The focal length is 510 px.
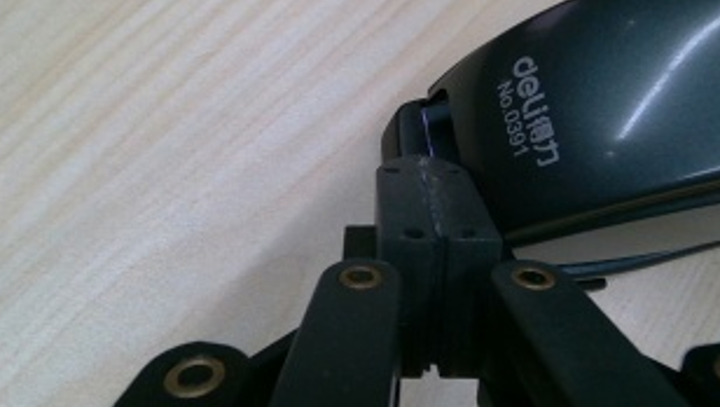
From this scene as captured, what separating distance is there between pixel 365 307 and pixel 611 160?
4.8 cm

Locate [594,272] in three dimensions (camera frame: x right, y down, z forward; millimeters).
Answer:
(58, 17, 123)

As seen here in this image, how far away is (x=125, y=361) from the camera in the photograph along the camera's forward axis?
0.373 ft

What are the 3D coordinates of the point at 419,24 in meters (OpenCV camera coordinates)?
(0.018, -0.053, 0.150)

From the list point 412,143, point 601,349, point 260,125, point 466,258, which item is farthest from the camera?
point 260,125

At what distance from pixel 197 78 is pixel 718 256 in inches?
5.87

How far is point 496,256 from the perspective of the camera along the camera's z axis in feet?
0.262

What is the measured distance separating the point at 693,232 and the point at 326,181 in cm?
8.5

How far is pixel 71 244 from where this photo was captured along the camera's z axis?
4.77 inches

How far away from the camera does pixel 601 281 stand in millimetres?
127

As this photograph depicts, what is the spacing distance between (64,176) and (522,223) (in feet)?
0.355

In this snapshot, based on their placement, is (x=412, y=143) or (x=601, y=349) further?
(x=412, y=143)

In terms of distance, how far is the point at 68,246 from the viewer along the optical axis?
12.1 cm

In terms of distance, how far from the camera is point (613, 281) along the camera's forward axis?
12.8 cm

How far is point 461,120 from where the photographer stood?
0.103 m

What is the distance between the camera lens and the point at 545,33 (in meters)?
0.091

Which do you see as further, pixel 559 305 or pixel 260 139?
pixel 260 139

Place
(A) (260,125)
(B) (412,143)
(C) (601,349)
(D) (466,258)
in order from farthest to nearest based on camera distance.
(A) (260,125), (B) (412,143), (D) (466,258), (C) (601,349)

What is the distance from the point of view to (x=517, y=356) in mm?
66

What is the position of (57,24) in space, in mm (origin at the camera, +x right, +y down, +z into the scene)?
(-82, -48, 140)

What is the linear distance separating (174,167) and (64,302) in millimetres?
39

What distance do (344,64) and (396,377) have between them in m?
0.100

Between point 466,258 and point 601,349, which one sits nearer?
point 601,349
